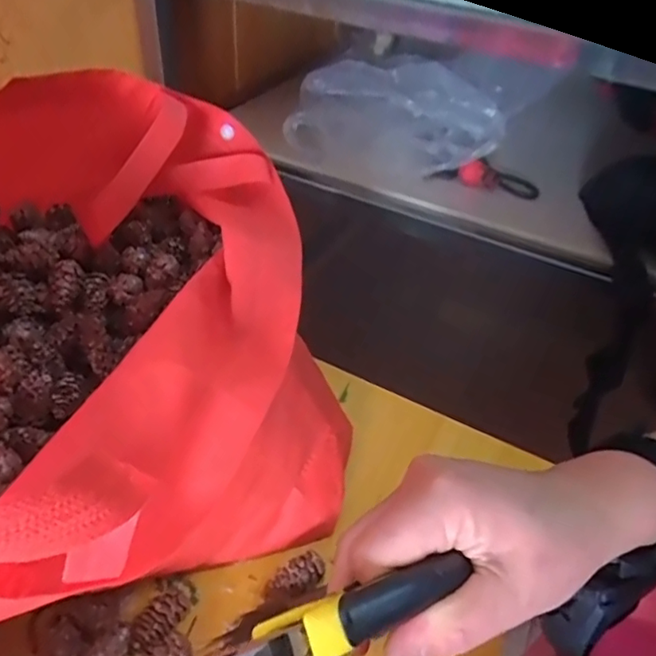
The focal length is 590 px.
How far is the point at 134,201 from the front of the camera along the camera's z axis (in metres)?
0.447

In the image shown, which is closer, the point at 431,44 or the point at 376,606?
the point at 376,606

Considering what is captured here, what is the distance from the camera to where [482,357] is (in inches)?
33.06

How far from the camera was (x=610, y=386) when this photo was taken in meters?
0.651

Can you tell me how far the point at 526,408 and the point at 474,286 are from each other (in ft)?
0.915

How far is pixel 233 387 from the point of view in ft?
1.047

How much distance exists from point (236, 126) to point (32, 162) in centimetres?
15.9

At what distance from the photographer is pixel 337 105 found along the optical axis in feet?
2.232

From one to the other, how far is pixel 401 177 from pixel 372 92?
101 mm

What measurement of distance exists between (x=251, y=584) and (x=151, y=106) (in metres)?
0.346

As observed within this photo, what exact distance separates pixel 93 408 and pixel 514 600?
206mm

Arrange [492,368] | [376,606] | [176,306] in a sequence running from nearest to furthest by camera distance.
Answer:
[376,606]
[176,306]
[492,368]

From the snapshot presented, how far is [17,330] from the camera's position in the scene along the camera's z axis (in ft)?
1.352

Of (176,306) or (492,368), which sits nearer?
(176,306)

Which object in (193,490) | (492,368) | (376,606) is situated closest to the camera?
(376,606)

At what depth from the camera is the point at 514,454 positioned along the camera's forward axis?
48.0 cm

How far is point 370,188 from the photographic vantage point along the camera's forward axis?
707 millimetres

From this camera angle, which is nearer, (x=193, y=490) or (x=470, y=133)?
(x=193, y=490)

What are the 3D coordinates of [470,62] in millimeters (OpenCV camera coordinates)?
(150, -279, 625)

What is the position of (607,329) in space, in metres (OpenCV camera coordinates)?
(0.317, 0.002, 0.676)

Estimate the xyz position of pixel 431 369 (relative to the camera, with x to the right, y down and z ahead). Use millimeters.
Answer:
(160, 64, 916)

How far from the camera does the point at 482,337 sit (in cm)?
79.9

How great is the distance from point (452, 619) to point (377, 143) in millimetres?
585
